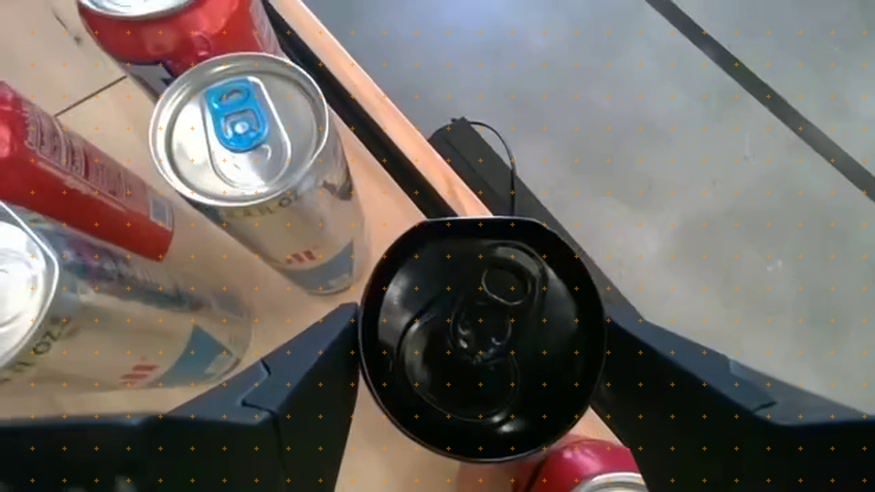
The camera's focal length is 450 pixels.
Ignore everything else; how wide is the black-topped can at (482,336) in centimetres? 5.4 centimetres
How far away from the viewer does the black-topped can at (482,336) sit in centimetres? 9.5 centimetres
